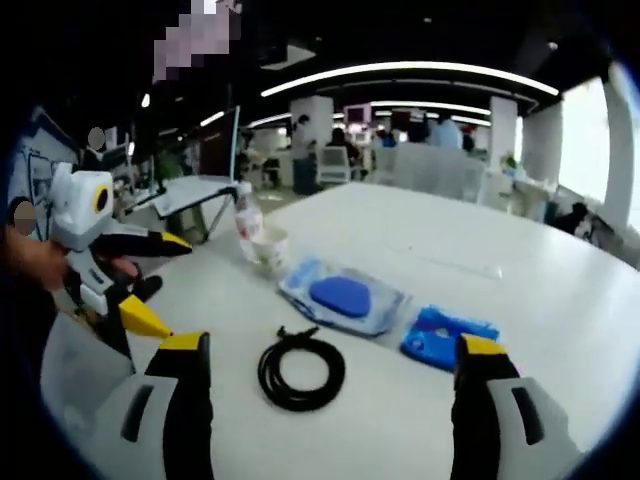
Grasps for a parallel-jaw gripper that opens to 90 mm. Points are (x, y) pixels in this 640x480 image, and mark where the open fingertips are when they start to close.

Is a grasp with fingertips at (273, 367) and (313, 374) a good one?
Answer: No

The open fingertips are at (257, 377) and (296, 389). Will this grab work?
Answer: No

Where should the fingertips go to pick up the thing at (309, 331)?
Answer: [[251, 377], [290, 370]]

